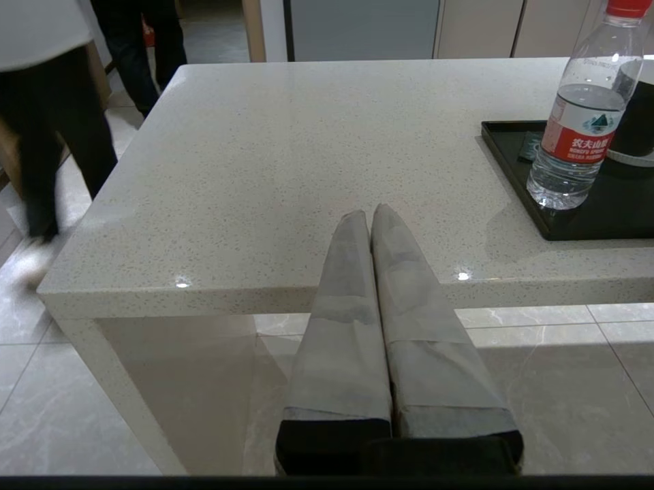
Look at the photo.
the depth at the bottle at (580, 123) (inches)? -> Roughly 17.0 inches.
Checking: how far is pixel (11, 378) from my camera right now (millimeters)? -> About 1418 millimeters from the camera.
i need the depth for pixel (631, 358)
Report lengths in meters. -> Approximately 1.389 meters.
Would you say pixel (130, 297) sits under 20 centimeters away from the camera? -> Nope.
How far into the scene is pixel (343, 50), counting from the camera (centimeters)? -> 205.3 centimeters, roughly.
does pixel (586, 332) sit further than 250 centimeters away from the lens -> Nope.
